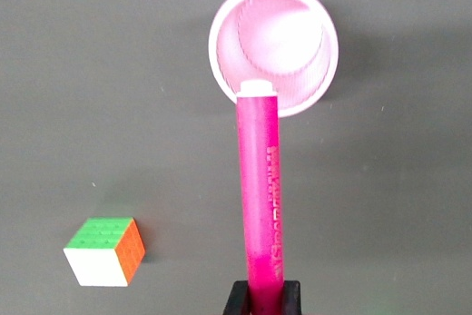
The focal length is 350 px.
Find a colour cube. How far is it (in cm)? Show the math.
Position in the image: (105, 251)
Edge pixels: (63, 251), (145, 251)
Span in the image = 145 - 63 = 82 px
Actual span: about 9.5 cm
Depth = focal length * actual span / span in the image = 350 * 9.5 / 82 = 40.5 cm
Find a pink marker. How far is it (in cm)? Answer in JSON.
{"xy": [261, 197], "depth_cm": 13.4}
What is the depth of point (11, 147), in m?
0.40
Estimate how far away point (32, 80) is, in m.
0.35
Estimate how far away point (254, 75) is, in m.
0.32
